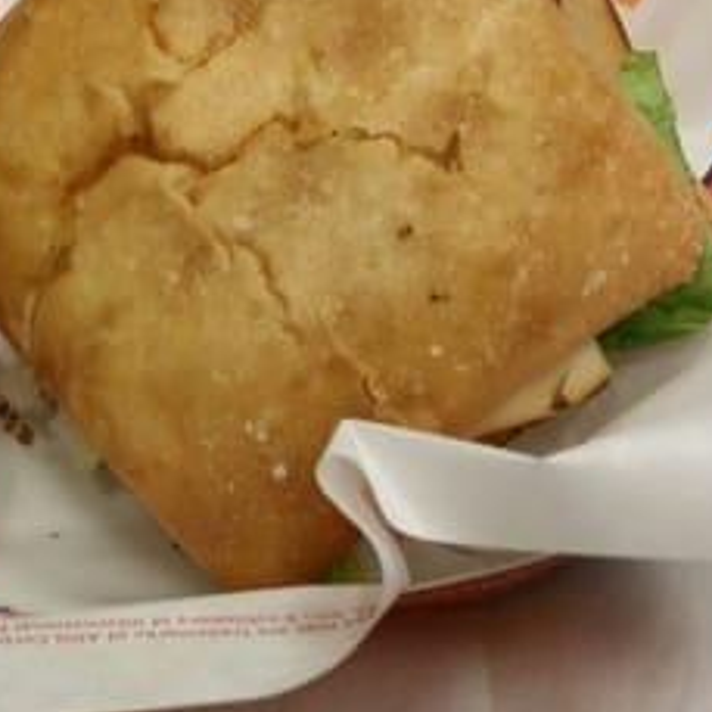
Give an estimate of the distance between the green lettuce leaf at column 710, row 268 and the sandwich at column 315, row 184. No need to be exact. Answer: approximately 71mm
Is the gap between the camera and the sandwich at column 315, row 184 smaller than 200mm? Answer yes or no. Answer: no
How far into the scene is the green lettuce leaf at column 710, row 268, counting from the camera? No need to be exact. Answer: approximately 378mm
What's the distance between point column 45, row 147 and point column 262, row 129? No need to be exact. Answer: approximately 38mm
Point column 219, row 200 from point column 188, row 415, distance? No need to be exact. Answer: approximately 34mm
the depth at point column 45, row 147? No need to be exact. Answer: approximately 375mm
